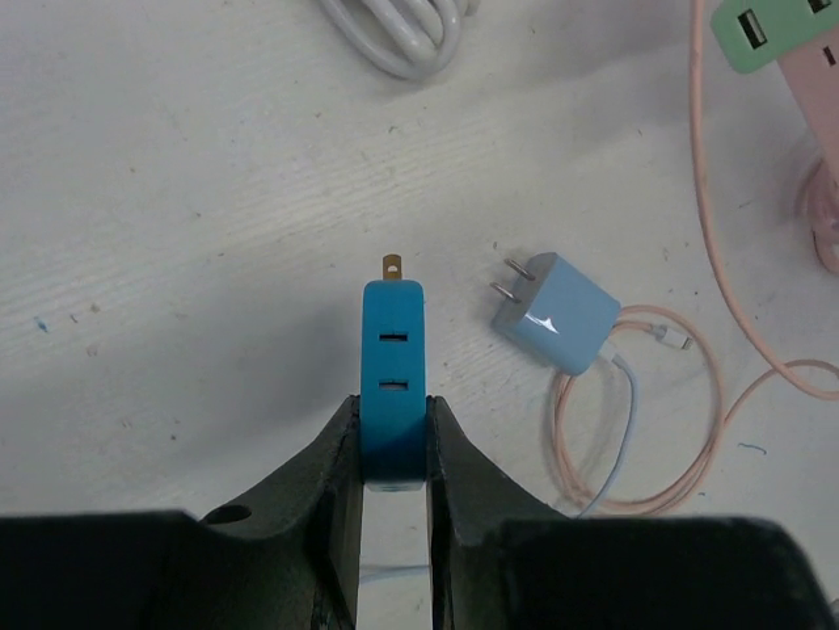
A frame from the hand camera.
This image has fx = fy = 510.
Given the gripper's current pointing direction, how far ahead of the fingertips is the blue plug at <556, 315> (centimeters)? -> 7 cm
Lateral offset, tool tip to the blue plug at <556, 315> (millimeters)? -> right by 65 mm
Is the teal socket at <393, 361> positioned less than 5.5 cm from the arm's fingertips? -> yes
